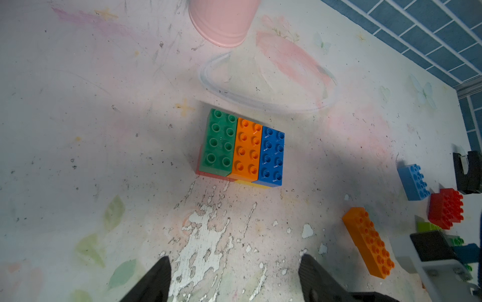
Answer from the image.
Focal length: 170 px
[request] the depth at the loose blue brick near [413, 182]? Use a full sentence.
[reply] The depth of the loose blue brick near [413, 182] is 12.9 in.
[request] the depth at the part-built block near [245, 148]? Use a full sentence.
[reply] The depth of the part-built block near [245, 148] is 7.6 in.
[request] the depth at the pink pen cup near [221, 23]? Use a full sentence.
[reply] The depth of the pink pen cup near [221, 23] is 8.8 in.
[request] Alignment to the pink pen cup near [221, 23], two components please: lateral and vertical. Use a full sentence.
[reply] Depth aside, aligning with the pink pen cup near [221, 23] needs a move of 0.7 in left and 5.5 in up.
[request] need to line the fingers up with the part-built block near [245, 148], which way, left or right? Use a full sentence.
[reply] Aligning the TCP with the part-built block near [245, 148] requires a shift to the right.
[request] Would you need to slide right to line up with the loose blue brick near [413, 182]?
[reply] yes
[request] For the gripper to line up with the part-built block near [245, 148], what vertical move in the gripper's frame is needed? Use a full sentence.
[reply] In end-effector coordinates, the vertical delta from the gripper's pointing axis to the part-built block near [245, 148] is 0.5 in up.
